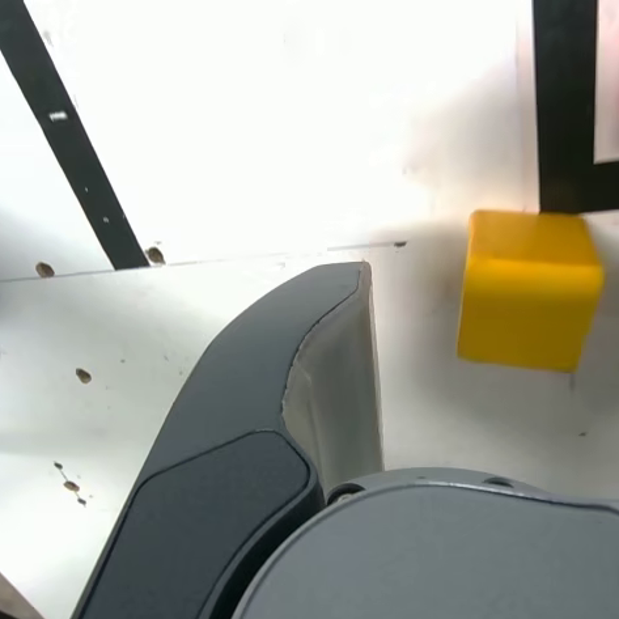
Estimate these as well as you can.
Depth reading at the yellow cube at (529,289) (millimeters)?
149 millimeters
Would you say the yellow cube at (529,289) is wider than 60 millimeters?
No
